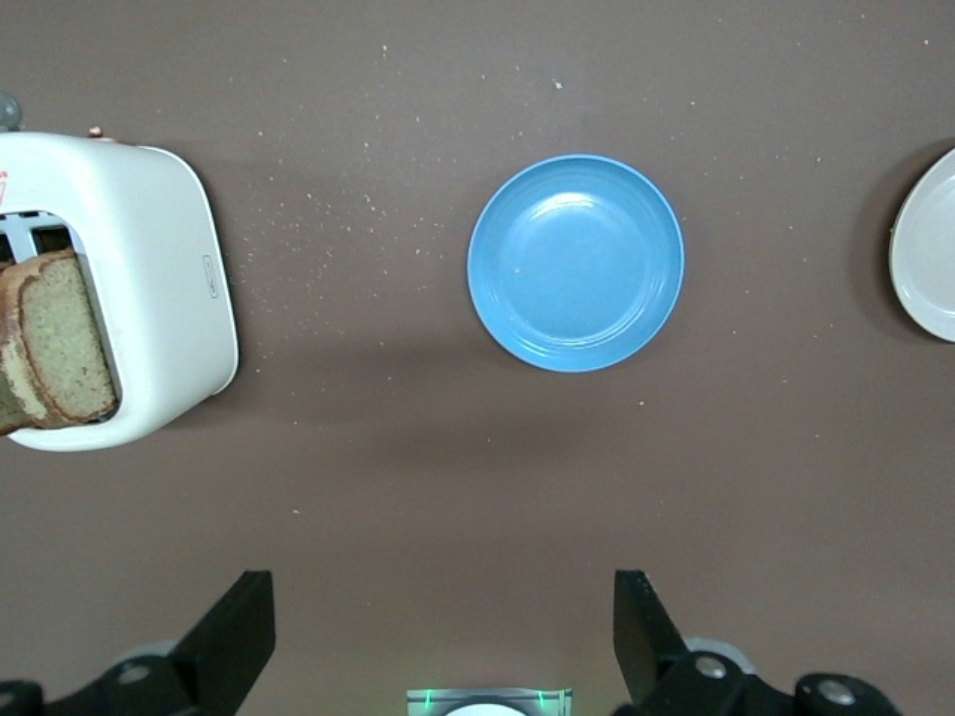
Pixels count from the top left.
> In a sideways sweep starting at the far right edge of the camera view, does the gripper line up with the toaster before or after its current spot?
after
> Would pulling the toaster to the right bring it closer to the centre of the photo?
yes
